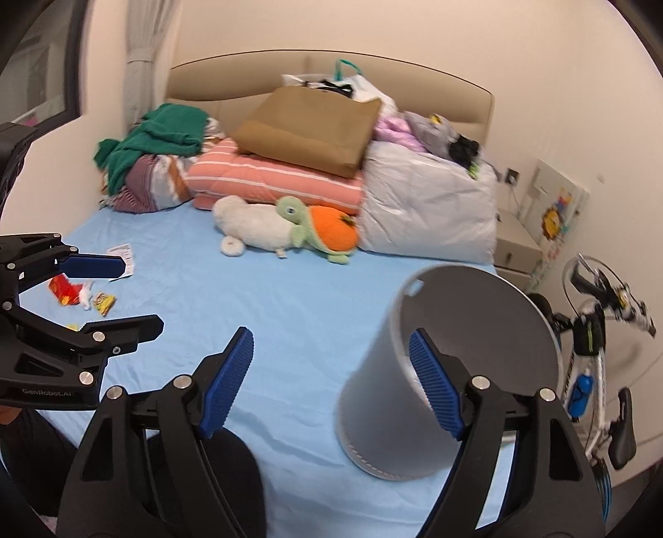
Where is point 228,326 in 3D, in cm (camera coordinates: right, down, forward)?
(-21.8, 12.7, 50.3)

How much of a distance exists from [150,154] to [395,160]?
90.0 cm

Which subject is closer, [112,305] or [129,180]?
[112,305]

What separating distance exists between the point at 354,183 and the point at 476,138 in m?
0.738

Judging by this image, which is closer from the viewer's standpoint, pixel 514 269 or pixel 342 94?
pixel 342 94

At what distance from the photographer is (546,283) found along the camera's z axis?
1030 mm

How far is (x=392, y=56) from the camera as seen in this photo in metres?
0.839

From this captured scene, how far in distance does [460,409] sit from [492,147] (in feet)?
4.690

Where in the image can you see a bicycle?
(593, 352)

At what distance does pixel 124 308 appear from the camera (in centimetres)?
48.0

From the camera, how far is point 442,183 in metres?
0.636

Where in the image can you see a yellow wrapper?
(103, 302)

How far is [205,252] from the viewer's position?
67.2 cm

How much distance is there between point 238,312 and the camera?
535mm

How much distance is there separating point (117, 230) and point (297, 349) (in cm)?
84.2

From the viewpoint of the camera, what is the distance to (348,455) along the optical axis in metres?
0.327

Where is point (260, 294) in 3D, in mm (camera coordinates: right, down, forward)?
(-167, 65, 583)

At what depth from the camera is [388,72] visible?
836 millimetres

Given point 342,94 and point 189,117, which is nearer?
point 342,94
